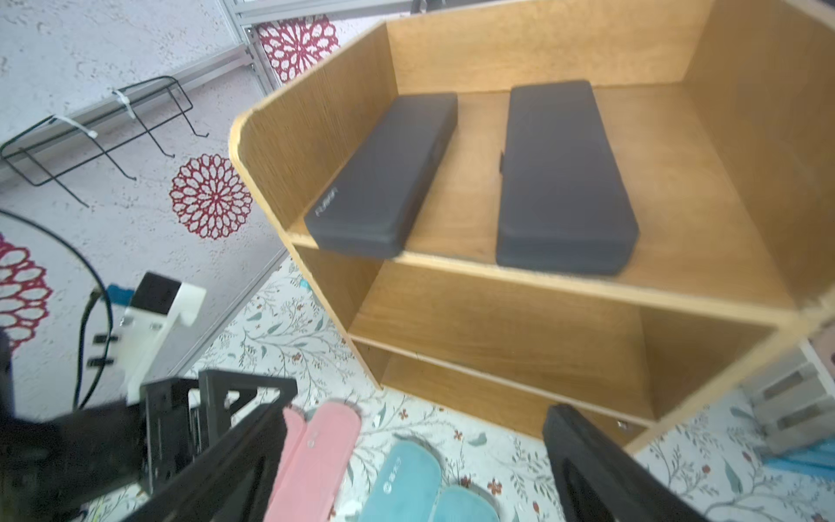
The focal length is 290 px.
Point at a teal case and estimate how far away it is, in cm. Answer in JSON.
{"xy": [401, 499], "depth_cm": 37.7}
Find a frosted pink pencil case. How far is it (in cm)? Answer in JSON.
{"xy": [308, 481], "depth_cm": 40.9}
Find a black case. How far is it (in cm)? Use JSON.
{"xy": [566, 218], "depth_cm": 15.6}
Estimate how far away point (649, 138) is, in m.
0.232
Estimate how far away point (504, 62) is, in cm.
31.5
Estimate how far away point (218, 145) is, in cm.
62.3
